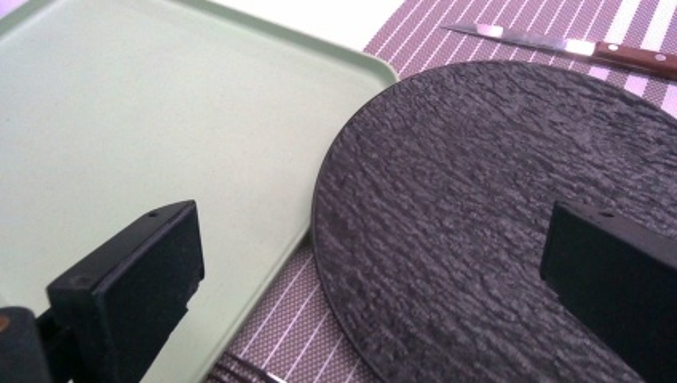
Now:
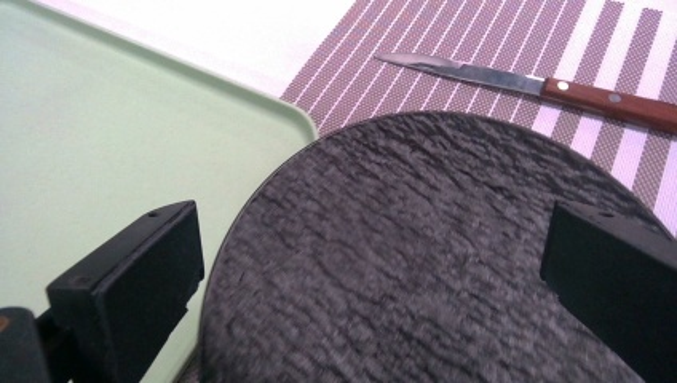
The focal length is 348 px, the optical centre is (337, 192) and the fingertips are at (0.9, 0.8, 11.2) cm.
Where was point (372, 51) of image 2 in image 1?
[439, 21]
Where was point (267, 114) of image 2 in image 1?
[349, 66]
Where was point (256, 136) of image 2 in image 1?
[340, 83]
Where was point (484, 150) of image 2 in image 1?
[547, 93]
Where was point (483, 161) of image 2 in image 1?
[545, 102]
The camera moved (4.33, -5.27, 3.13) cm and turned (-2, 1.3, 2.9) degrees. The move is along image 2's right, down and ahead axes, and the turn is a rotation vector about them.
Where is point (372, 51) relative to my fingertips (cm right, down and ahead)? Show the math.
Match in image 1: (439, 21)
Lens distortion: small
Without the rotation = (439, 21) rotated by (2, -1.3, -2.9) degrees = (423, 2)
Disparity in x = 423 - 372 = 51 px
Pixels from centre = 423 - 337 = 86 px
Depth = (focal length * move right - pixels from centre * move ahead) / disparity = (348 * 4.33 - 86 * 3.13) / 51 = (1506.84 - 269.18) / 51 = 1237.66 / 51 = 24.3 cm
Right of the camera = (x - centre x) * depth / focal length = (372 - 337) * 24.3 / 348 = 2.4 cm
Down from the camera = (y - centre y) * depth / focal length = (51 - 192) * 24.3 / 348 = -9.8 cm
From the fingertips = (right, down, depth) - fingertips = (2.4, -9.8, 24.3) - (0.9, 0.8, 11.2) = (1.5, -10.6, 13.1) cm
Between the fingers? no
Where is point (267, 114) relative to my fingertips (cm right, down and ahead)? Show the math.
Match in image 1: (349, 66)
Lens distortion: small
Without the rotation = (349, 66) rotated by (2, -1.3, -2.9) degrees = (334, 52)
Disparity in x = 334 - 267 = 67 px
Pixels from centre = 334 - 337 = -3 px
Depth = (focal length * move right - pixels from centre * move ahead) / disparity = (348 * 4.33 - (-3) * 3.13) / 67 = (1506.84 - (-9.39)) / 67 = 1516.23 / 67 = 22.6 cm
Right of the camera = (x - centre x) * depth / focal length = (267 - 337) * 22.6 / 348 = -4.5 cm
Down from the camera = (y - centre y) * depth / focal length = (114 - 192) * 22.6 / 348 = -5.1 cm
From the fingertips = (right, down, depth) - fingertips = (-4.5, -5.1, 22.6) - (0.9, 0.8, 11.2) = (-5.4, -5.9, 11.4) cm
Between the fingers? no
